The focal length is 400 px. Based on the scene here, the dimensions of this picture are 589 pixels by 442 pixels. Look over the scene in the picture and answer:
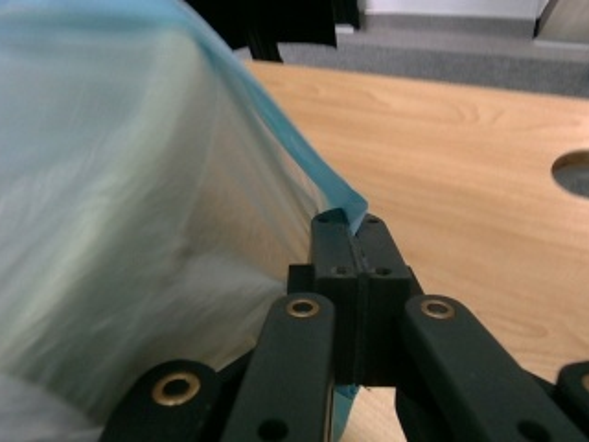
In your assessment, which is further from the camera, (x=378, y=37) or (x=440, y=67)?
(x=378, y=37)

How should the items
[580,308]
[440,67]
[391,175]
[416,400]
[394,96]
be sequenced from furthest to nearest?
[440,67] > [394,96] > [391,175] > [580,308] > [416,400]

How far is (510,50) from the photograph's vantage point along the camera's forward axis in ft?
4.69

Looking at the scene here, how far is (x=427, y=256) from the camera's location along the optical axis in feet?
0.84

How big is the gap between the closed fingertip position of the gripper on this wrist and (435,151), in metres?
0.24

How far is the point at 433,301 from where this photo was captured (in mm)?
72

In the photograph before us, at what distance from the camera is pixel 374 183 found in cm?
31.2

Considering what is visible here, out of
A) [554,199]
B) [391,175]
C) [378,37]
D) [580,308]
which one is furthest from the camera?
[378,37]

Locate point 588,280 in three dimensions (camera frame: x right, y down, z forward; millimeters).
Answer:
(167, 34, 219)

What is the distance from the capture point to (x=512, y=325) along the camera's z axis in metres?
0.21

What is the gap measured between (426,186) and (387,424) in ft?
0.55

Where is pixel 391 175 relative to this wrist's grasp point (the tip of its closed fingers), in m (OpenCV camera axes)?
(0.063, -0.042, 0.200)

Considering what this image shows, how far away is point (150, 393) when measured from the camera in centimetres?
5.5

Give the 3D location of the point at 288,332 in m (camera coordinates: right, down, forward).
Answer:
(-0.001, 0.018, 0.064)

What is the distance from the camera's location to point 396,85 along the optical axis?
1.284 feet

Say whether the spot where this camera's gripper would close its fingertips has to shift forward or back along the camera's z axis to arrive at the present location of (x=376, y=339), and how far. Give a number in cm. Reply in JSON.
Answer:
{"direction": "back", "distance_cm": 3.4}

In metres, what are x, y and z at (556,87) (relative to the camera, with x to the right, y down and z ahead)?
(0.839, -0.427, 1.237)

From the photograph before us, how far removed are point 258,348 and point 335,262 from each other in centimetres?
2.9

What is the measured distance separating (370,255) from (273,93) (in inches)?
15.16

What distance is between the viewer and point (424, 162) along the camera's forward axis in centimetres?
31.3

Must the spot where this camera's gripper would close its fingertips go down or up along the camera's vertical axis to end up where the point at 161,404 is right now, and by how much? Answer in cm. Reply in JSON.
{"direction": "down", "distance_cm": 1.8}

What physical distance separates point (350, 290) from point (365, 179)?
249 mm

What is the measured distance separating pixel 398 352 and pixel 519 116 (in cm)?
31.3

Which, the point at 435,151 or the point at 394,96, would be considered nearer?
the point at 435,151

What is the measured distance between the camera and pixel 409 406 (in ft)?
0.23

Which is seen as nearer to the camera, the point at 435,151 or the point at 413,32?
the point at 435,151

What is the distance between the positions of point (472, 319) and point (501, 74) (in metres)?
1.55
